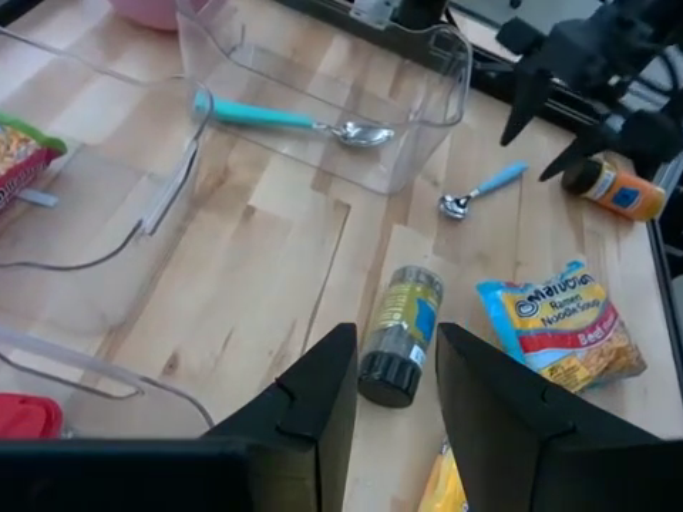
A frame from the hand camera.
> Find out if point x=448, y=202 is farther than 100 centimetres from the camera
No
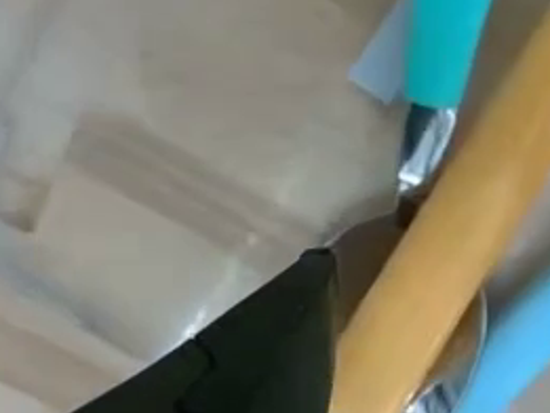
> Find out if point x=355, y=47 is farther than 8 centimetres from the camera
Yes
